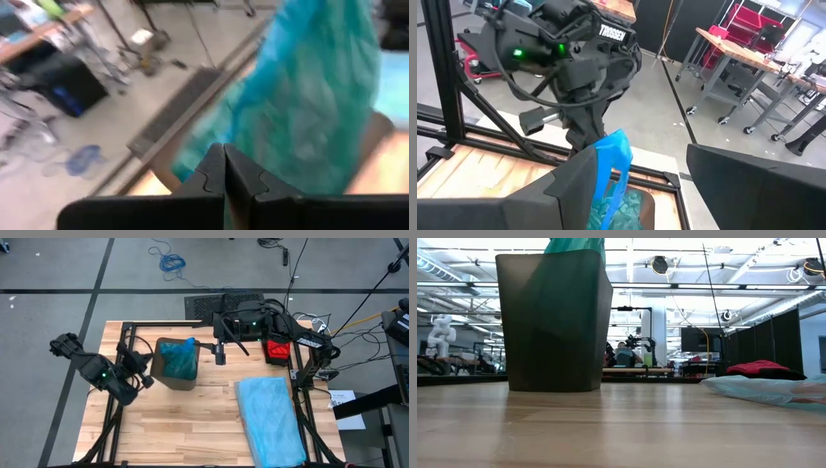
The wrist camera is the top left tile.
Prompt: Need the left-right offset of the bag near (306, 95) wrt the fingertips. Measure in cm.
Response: Right by 5.6 centimetres

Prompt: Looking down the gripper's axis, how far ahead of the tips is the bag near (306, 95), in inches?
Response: 1.4 inches

